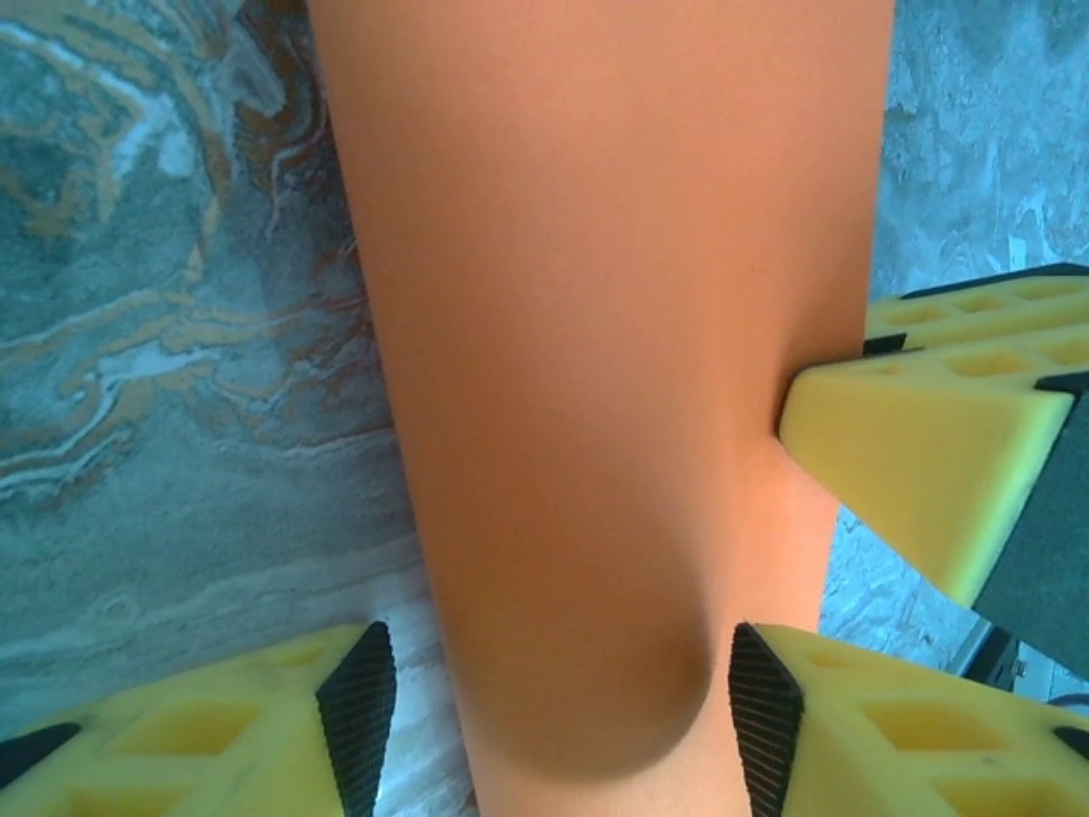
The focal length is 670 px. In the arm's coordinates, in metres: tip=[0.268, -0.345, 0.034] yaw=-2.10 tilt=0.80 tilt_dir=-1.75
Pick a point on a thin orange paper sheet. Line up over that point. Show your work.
Thin orange paper sheet: pixel (610, 196)
Where the gripper would land: (562, 660)
Error right in the image: about 0.001 m
Error up in the image: about 0.061 m
Image right, in the arm's axes = (cos(yaw), sin(yaw)) = (cos(-2.10), sin(-2.10)) = (-0.505, -0.863)
Image up, in the arm's axes = (-sin(yaw), cos(yaw)) = (0.863, -0.505)
Move = error right * image right + error up * image up = 0.001 * (-0.505, -0.863) + 0.061 * (0.863, -0.505) = (0.052, -0.032) m
Target = tip + move = (0.268, -0.345) + (0.052, -0.032) = (0.320, -0.377) m
Distance to move = sqrt(0.052^2 + (-0.032)^2) = 0.061 m
Lined up already (within 0.02 m)? 0.061 >= 0.02, so no
